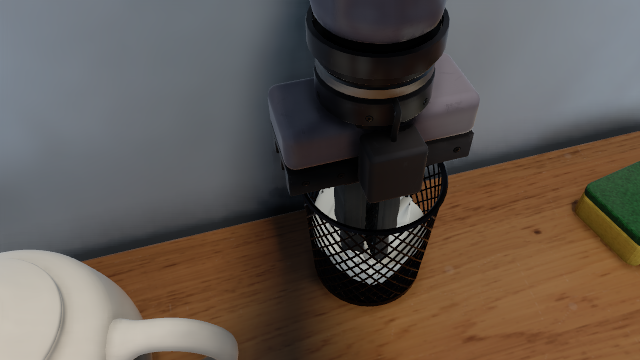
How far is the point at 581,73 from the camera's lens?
0.44m

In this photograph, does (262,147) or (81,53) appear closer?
(81,53)

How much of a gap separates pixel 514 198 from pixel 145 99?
307mm

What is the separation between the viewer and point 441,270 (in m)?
0.41

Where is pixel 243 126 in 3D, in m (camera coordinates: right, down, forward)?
(-0.055, -0.039, 0.385)

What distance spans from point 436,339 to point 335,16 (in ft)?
0.80

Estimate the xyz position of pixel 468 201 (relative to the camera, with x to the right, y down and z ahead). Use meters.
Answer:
(0.126, 0.018, 0.453)

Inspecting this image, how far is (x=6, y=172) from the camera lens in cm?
35.8

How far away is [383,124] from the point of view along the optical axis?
270 millimetres

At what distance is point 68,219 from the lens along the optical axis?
40.5 cm

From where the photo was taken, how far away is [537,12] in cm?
38.2

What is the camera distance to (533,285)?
15.71 inches

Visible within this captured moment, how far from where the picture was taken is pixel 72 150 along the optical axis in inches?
14.15

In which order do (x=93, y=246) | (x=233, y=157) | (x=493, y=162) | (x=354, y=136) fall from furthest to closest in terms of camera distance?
(x=493, y=162) > (x=93, y=246) > (x=233, y=157) > (x=354, y=136)

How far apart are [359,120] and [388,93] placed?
0.071 feet

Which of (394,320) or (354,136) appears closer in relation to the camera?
(354,136)

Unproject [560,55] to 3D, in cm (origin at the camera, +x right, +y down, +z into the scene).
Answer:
(19.0, -9.8, 42.1)

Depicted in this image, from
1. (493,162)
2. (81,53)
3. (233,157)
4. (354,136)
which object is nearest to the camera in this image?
(354,136)

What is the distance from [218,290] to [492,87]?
10.53 inches

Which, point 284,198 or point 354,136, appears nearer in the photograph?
point 354,136

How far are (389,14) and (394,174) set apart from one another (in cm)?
8.8

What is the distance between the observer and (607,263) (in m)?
0.41

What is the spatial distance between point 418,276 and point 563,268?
0.365 feet
